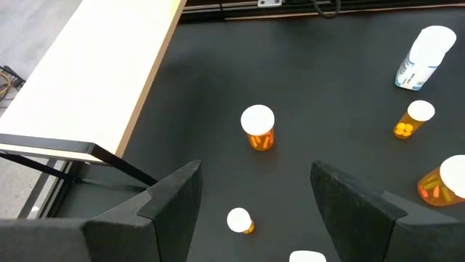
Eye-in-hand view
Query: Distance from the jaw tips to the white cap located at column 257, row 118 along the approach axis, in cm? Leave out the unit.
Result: 21.3
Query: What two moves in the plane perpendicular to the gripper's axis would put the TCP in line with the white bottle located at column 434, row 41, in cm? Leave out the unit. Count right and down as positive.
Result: +25.0, -6.5
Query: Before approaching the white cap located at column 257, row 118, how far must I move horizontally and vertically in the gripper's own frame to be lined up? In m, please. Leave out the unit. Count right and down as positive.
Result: +0.020, +0.036
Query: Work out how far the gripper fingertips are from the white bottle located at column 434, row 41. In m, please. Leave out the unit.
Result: 0.347
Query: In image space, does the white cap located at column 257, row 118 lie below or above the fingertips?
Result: above
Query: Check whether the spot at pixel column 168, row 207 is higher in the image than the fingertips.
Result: no
